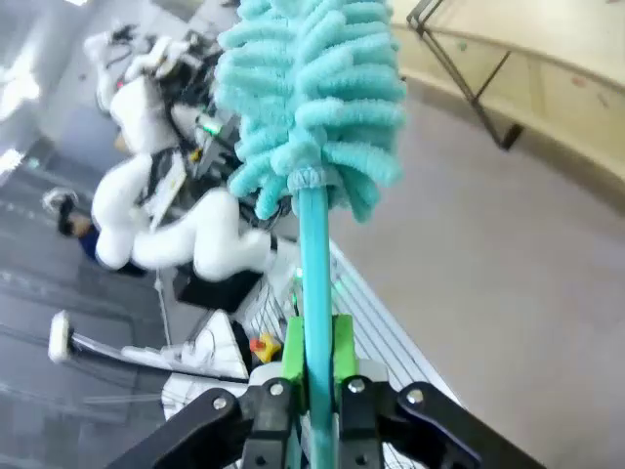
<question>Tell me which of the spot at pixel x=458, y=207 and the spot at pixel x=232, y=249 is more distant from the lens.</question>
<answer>The spot at pixel x=232, y=249.</answer>
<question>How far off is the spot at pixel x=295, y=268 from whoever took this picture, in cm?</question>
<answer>105.2 centimetres.</answer>
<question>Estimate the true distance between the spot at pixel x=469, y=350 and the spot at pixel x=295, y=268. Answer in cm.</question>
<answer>60.0 centimetres.</answer>
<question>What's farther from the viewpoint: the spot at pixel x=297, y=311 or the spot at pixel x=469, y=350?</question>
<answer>The spot at pixel x=297, y=311.</answer>
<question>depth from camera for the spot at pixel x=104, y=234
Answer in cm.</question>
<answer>89.6 centimetres.</answer>
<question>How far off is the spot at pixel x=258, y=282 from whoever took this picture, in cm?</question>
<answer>261.6 centimetres.</answer>
